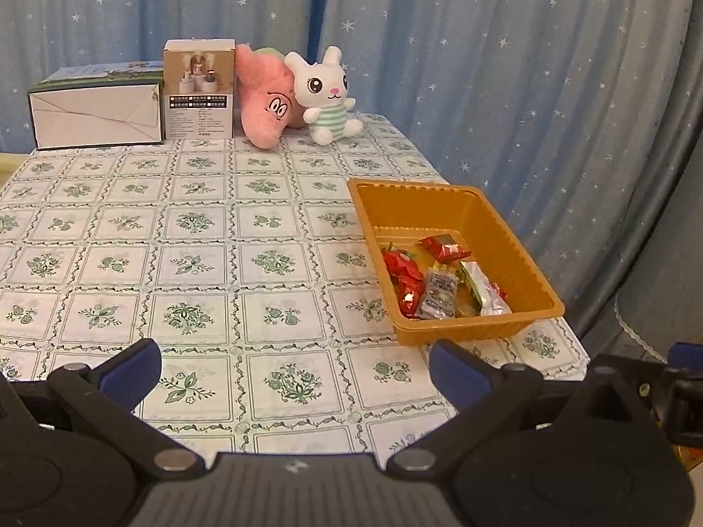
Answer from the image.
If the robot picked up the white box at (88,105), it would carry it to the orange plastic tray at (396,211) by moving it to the right in the frame.
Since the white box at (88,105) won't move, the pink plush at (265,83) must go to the left in the image to meet it.
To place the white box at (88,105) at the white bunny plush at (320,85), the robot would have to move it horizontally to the right in the image.
